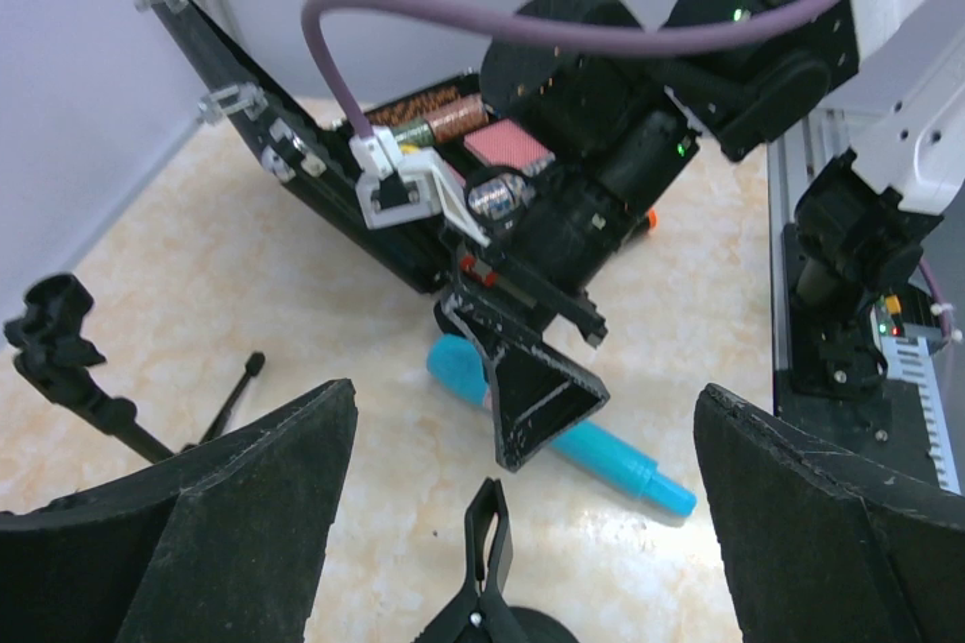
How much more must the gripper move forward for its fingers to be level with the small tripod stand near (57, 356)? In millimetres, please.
103
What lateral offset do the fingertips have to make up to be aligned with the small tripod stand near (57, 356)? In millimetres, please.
246 to the left
